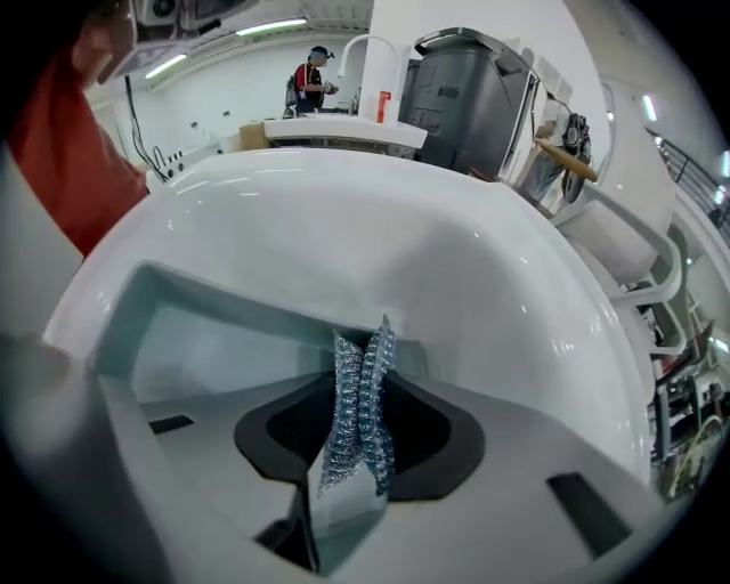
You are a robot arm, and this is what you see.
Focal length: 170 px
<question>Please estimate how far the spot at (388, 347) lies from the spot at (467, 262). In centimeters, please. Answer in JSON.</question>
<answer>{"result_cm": 8.4}</answer>
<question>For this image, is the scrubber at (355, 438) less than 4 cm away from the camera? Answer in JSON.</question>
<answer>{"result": false}</answer>
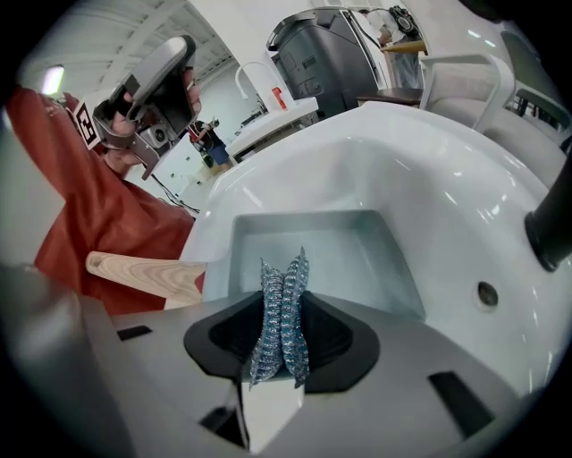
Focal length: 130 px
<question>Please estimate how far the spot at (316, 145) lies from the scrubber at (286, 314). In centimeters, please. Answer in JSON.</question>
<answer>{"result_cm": 23.6}</answer>
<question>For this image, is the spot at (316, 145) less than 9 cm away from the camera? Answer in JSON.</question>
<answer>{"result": false}</answer>
